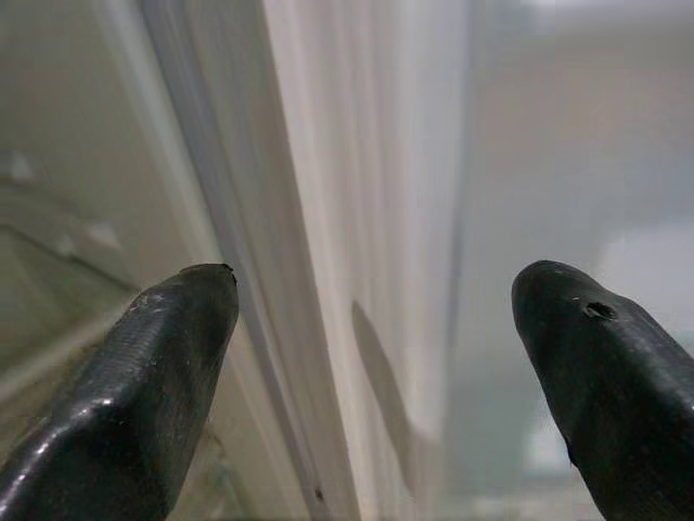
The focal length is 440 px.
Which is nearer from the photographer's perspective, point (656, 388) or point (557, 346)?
point (656, 388)

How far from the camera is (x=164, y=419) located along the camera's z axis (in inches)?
2.51

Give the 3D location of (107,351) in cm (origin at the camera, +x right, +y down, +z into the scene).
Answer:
(-3.4, 1.3, 6.2)

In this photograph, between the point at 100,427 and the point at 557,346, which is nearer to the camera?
the point at 100,427

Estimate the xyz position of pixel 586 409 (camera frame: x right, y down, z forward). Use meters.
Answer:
(0.040, 0.026, 0.073)

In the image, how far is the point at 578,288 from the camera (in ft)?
0.259

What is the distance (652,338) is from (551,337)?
0.020 metres

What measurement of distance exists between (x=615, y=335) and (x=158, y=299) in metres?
0.073

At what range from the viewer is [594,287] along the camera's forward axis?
0.263ft

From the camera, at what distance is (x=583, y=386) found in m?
0.074

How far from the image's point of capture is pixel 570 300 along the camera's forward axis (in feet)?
0.251

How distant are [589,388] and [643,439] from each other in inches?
0.49

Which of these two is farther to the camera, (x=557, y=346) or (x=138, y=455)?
(x=557, y=346)

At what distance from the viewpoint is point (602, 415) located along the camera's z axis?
0.069 metres

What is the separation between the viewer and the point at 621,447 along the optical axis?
0.212ft

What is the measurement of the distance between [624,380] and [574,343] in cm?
1.2

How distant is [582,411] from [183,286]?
0.073 meters

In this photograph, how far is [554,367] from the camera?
0.274 feet

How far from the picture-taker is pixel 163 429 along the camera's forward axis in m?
0.063

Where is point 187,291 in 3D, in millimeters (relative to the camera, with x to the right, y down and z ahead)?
(-28, 6, 75)
